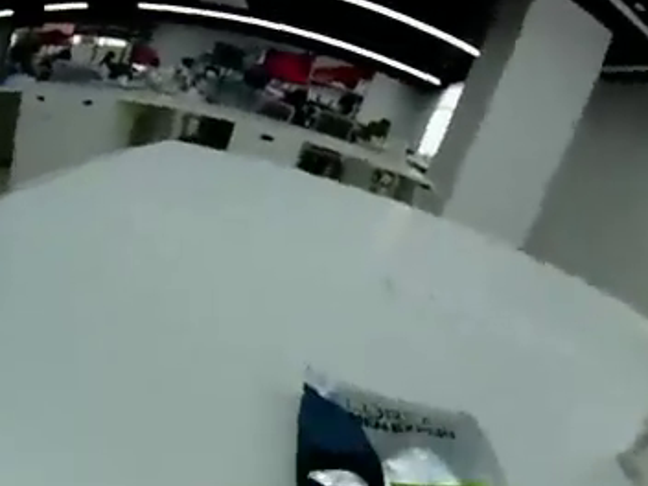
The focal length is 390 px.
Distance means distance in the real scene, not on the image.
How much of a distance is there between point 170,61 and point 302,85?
5.900ft

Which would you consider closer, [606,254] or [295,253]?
[295,253]

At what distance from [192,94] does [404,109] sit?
2646 mm

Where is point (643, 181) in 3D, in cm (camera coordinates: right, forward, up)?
(231.3, 217.5, 61.7)

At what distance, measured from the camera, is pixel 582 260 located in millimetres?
2585

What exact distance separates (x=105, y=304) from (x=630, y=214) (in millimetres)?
3119

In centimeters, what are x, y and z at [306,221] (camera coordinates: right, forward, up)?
(-2.3, 51.4, 2.8)

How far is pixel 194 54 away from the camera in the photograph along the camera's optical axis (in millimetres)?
4471

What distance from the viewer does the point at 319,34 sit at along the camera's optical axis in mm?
4479

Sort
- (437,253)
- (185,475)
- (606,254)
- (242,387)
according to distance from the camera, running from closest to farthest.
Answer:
(185,475), (242,387), (437,253), (606,254)

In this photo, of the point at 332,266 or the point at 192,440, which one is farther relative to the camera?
the point at 332,266

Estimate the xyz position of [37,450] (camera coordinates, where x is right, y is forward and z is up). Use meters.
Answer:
(-0.118, 0.109, -0.073)

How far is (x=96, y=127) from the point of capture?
6.497 feet

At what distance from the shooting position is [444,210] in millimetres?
2510

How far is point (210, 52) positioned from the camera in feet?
14.681

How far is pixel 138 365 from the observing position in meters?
0.177

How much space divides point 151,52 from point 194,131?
2685mm

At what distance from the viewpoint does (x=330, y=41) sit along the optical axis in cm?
452.9

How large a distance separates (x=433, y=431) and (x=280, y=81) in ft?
15.996

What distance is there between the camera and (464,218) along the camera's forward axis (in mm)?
2518

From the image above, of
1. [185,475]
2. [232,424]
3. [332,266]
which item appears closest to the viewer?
[185,475]

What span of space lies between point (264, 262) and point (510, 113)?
2.504 metres

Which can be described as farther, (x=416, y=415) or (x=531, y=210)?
(x=531, y=210)
